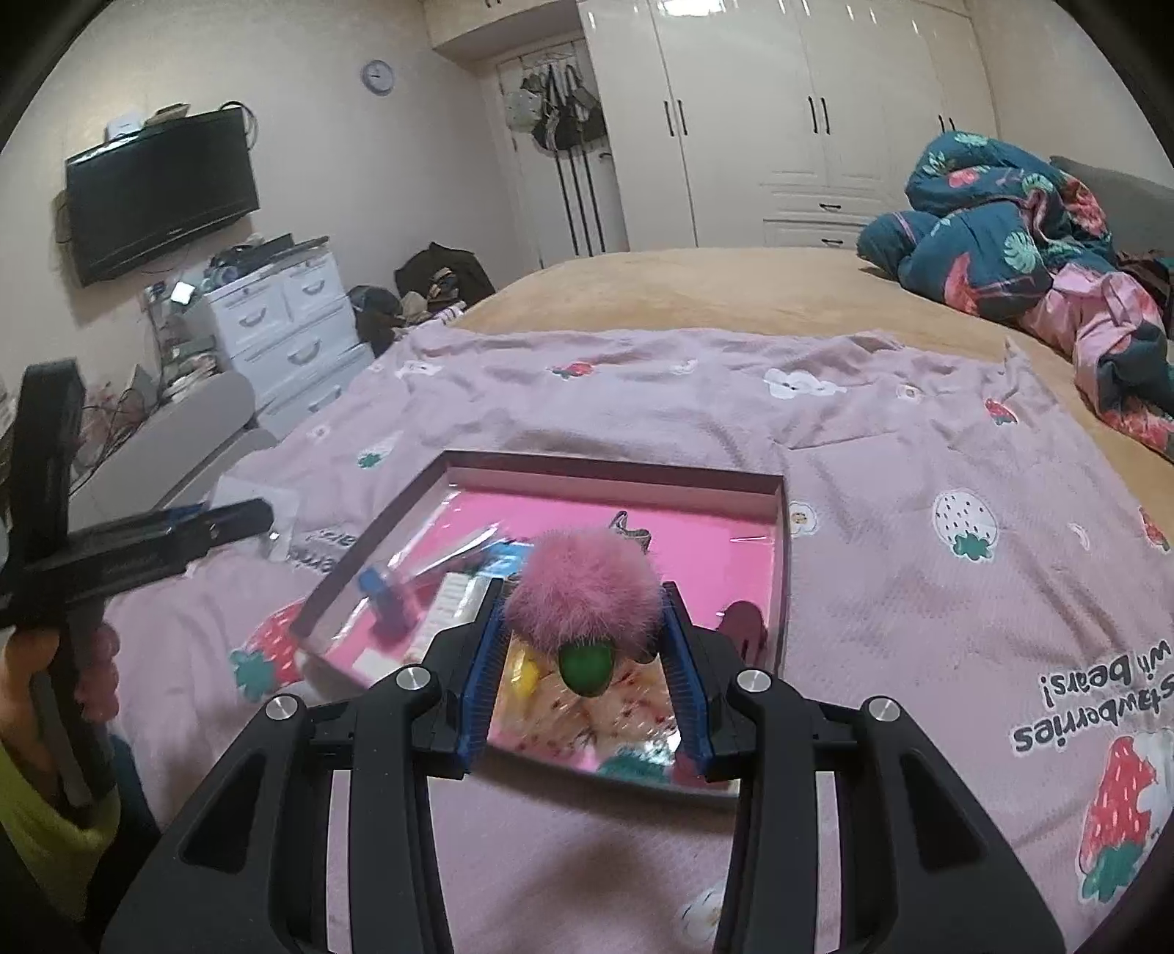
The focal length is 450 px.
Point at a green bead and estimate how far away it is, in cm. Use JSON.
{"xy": [585, 665], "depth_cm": 9.4}
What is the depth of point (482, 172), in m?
2.571
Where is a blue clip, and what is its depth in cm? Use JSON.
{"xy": [382, 588], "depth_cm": 27.1}
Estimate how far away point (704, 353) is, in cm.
55.6
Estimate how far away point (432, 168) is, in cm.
212.2
